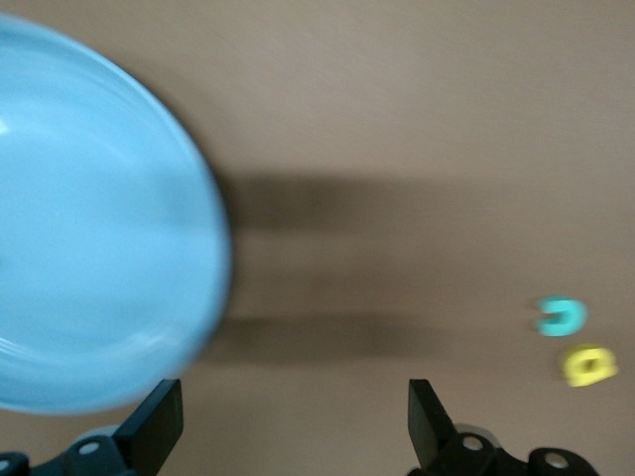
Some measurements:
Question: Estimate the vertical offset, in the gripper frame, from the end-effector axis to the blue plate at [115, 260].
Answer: It's 48 millimeters up in the gripper's frame.

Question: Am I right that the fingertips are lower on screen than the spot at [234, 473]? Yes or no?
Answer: No.

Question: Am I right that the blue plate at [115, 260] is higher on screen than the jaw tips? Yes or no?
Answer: Yes.

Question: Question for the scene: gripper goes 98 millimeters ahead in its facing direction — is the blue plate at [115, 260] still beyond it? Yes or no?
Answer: No.

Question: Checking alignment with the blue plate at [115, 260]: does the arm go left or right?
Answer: Should be left.

